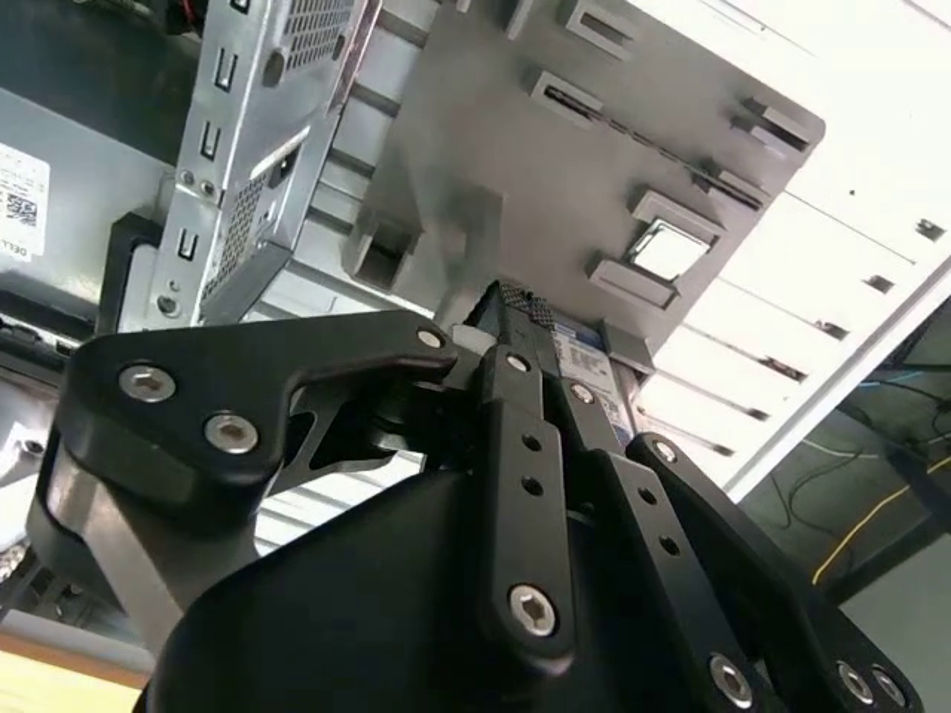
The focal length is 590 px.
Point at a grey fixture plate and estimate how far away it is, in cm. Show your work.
Location: (470, 132)
Edge pixels: (403, 104), (739, 244)
Span in the image = √((739 - 403)² + (244 - 104)²) = 364 px
Physical span ≈ 21.6 cm
Depth = focal length × physical span / span in the image = 590 × 21.6 / 364 = 35.0 cm
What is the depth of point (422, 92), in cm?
32.3
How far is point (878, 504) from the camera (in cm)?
160.0
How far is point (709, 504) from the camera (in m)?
0.105
